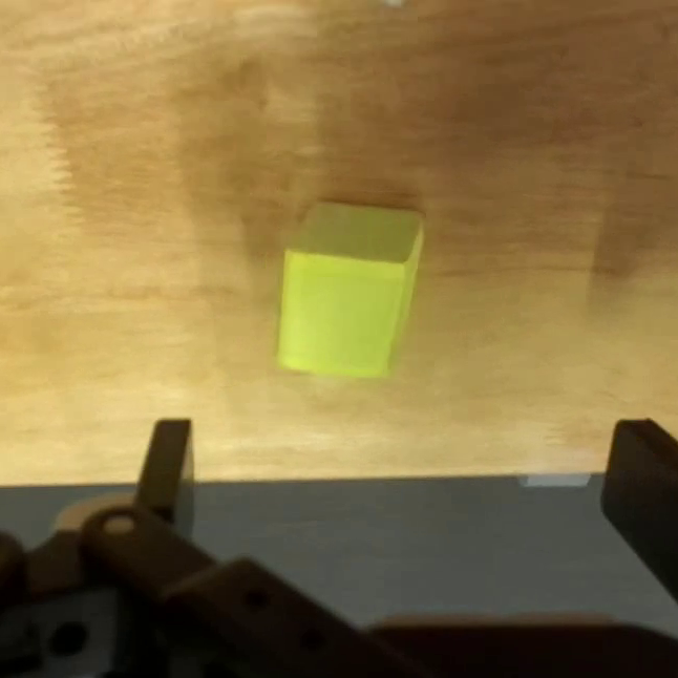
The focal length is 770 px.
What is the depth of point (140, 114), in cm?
19.4
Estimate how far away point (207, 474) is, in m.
0.27
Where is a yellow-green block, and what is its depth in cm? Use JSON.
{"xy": [353, 255], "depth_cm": 17.5}
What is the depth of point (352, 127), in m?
0.19
